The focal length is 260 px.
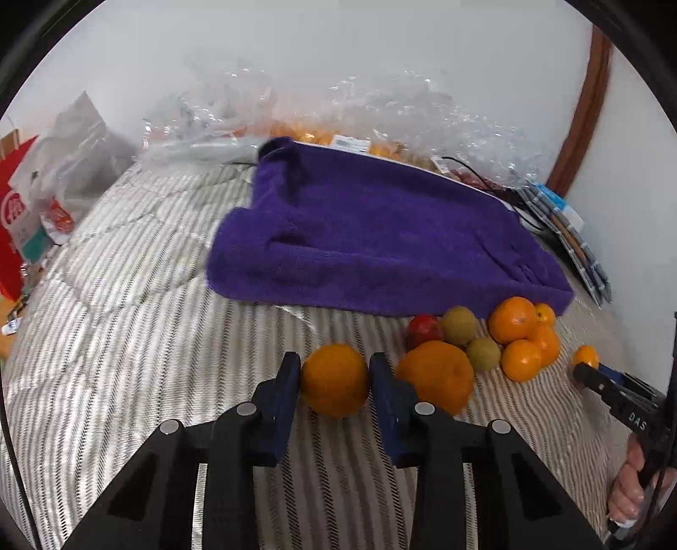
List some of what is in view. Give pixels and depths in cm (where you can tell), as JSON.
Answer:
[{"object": "orange", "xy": [335, 387], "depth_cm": 10.4}, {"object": "purple towel", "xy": [381, 237], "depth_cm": 22.1}, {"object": "red paper bag", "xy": [13, 220]}]

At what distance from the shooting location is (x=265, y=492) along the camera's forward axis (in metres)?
0.084

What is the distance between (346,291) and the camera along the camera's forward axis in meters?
0.152

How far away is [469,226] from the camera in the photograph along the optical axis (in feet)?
0.944

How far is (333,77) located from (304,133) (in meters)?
0.128

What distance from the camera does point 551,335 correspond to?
15.5 centimetres

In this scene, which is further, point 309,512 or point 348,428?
point 348,428

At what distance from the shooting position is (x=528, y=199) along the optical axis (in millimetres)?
371

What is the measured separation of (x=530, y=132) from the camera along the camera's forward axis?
1.354 ft

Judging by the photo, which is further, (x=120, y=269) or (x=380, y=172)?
(x=380, y=172)

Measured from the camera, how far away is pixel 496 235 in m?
0.291

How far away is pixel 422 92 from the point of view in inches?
13.97

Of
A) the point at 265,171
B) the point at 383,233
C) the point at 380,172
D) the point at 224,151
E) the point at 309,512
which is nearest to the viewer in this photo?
the point at 309,512

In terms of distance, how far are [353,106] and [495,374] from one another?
0.435 m

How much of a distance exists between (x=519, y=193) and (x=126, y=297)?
23.27 inches

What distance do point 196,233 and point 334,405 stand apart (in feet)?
0.554

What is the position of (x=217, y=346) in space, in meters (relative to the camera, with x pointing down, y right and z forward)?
(0.028, -0.063, 0.128)

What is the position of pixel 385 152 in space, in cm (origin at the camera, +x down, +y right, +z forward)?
(-21.0, 7.6, 34.3)
